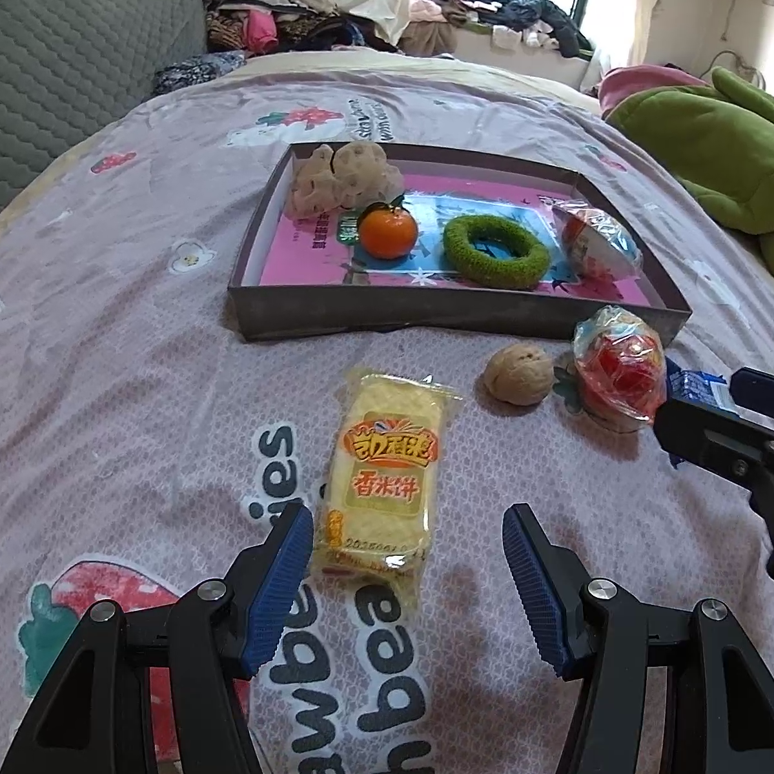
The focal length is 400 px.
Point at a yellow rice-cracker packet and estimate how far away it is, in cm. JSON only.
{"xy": [376, 525], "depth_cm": 13.1}
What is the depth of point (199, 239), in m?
0.245
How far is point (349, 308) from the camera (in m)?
0.203
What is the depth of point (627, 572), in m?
0.140
